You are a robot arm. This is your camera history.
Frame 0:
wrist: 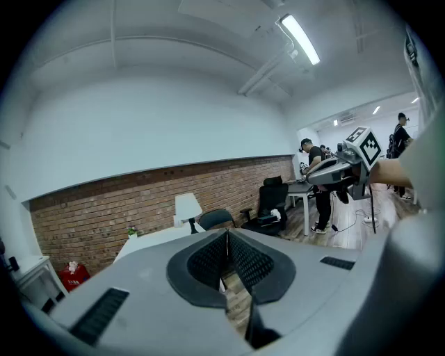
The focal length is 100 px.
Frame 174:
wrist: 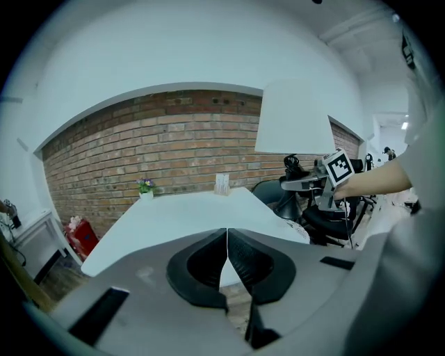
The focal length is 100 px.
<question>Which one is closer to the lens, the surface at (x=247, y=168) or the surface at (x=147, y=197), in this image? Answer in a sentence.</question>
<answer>The nearer one is the surface at (x=147, y=197).</answer>
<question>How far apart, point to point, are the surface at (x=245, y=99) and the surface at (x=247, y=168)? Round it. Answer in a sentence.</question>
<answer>They're about 0.5 m apart.</answer>
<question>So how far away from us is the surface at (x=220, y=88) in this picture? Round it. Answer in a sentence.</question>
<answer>The surface at (x=220, y=88) sits about 0.5 m away.</answer>
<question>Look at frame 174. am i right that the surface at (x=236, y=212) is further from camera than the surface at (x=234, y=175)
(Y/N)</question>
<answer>N.</answer>
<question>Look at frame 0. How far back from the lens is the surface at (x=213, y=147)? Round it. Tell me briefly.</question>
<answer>Roughly 1.3 m.</answer>
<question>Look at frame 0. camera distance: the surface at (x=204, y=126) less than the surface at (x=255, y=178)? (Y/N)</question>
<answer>Y.</answer>
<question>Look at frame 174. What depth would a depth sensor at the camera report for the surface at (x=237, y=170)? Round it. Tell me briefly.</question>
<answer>About 0.8 m.</answer>
